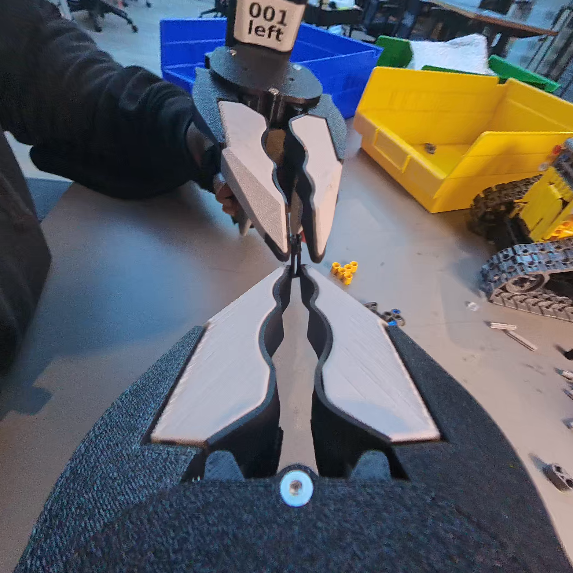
From this vantage point, how far off is pixel <111, 72> in centimeters?
Answer:
27.7 cm.
Compute the depth of pixel <246, 116> in camera coordinates. Answer in centimeters.
Answer:
17.1 cm.
What's the camera's distance to pixel <357, 165> in centimeters?
Answer:
43.6 cm.
